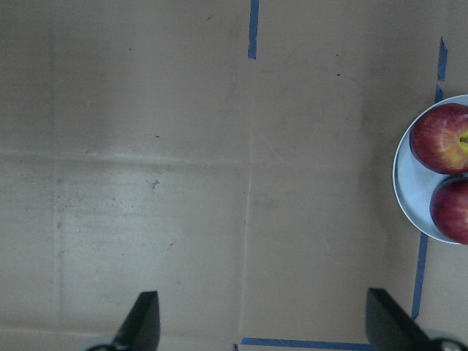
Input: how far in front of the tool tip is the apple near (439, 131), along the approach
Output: Still 20.5 centimeters.
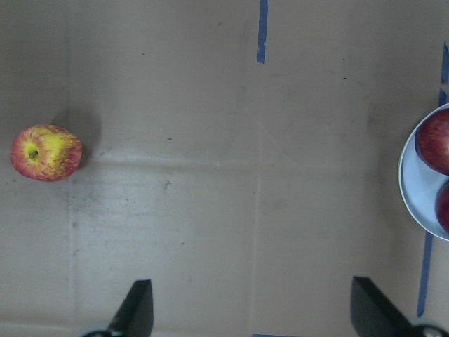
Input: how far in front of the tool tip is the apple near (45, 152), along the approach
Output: Still 21.0 centimeters.
